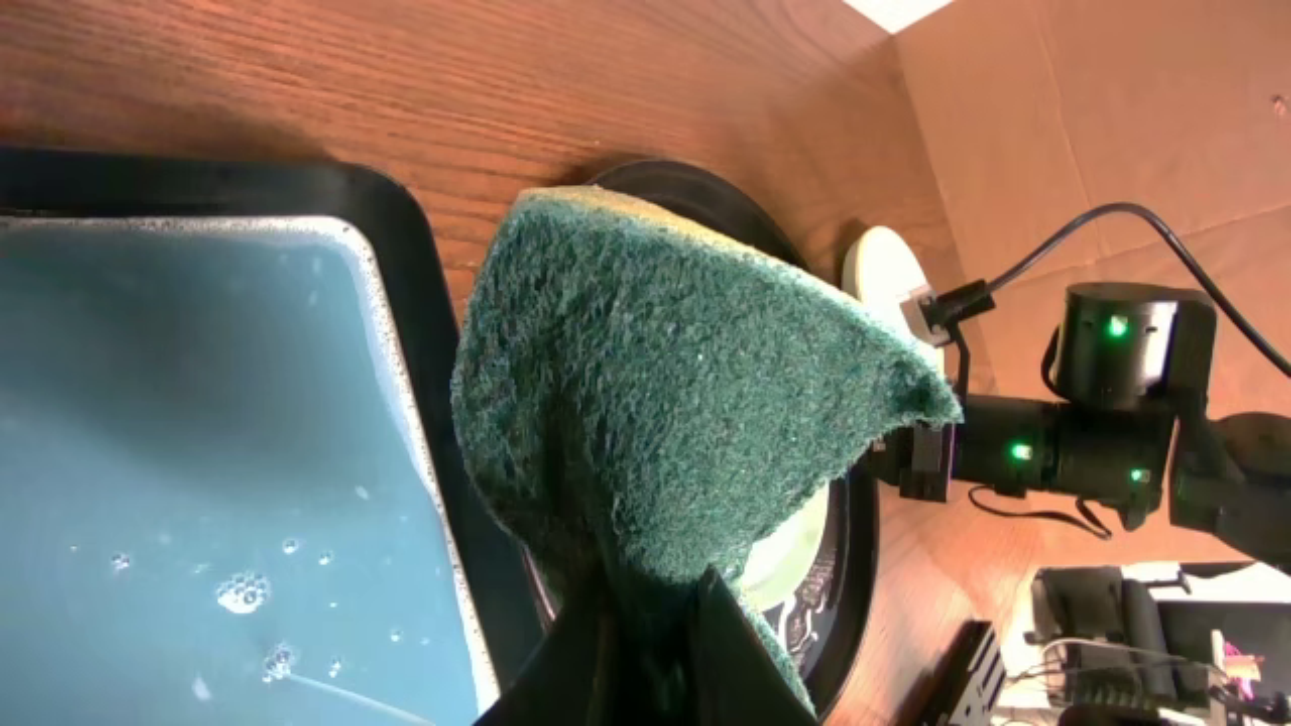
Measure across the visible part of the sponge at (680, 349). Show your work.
Physical span ≈ 5.5 cm
Edges: (482, 496), (792, 267)
Span in the image = √((792 − 482)² + (496 − 267)²) = 385 px
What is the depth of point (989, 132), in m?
0.871
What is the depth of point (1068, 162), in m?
0.813
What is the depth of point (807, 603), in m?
0.448
